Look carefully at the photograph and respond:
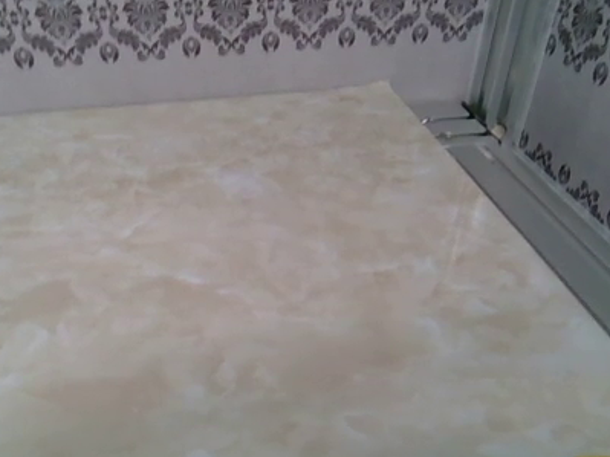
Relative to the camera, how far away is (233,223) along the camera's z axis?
36.8cm

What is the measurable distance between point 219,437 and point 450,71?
44.0 centimetres

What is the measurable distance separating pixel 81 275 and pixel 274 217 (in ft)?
0.398

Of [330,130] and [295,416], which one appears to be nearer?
[295,416]

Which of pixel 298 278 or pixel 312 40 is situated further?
pixel 312 40

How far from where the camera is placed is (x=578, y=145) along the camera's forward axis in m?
0.476

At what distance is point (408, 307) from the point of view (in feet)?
1.030

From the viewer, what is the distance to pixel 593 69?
1.491 ft

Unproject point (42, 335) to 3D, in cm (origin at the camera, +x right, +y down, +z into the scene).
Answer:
(-12.8, 5.2, 28.2)

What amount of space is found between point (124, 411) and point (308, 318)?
10.1 centimetres

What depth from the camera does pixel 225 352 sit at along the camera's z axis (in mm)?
280

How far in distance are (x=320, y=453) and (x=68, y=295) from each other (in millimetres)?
157

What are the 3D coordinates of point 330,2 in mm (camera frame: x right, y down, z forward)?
(21, -187, 510)

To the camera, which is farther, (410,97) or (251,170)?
(410,97)

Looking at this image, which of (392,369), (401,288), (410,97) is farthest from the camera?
(410,97)

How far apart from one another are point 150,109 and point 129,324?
26.0 cm

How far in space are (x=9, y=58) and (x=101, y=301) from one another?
0.895 ft

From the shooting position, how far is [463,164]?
1.638 ft

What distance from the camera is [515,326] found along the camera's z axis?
307mm

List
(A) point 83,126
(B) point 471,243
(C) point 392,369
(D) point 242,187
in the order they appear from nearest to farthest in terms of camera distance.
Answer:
(C) point 392,369
(B) point 471,243
(D) point 242,187
(A) point 83,126

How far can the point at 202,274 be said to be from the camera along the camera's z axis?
1.074ft

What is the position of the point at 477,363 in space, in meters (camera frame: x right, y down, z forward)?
(0.081, 0.063, 0.285)

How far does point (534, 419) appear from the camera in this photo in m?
0.260
